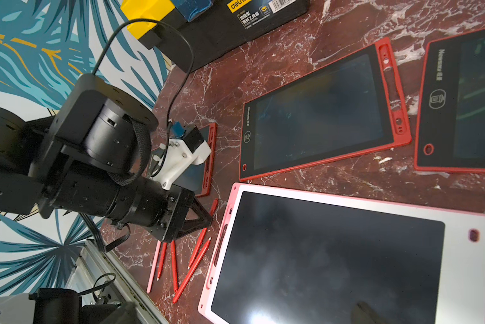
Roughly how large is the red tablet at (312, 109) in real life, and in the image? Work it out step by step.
Physical size: about 22.3 cm
Edge pixels: (242, 126), (401, 89)
Apparent size = sqrt((401 - 242)^2 + (126 - 89)^2) = 163 px
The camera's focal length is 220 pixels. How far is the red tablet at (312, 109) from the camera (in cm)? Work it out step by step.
Depth = focal length * physical size / apparent size = 220 * 22.3 / 163 = 30.1 cm
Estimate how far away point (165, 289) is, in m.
0.378
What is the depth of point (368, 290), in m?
0.207
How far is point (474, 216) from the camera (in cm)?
18.1
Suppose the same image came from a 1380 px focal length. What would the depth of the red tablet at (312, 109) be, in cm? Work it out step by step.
Depth = focal length * physical size / apparent size = 1380 * 22.3 / 163 = 188.8 cm
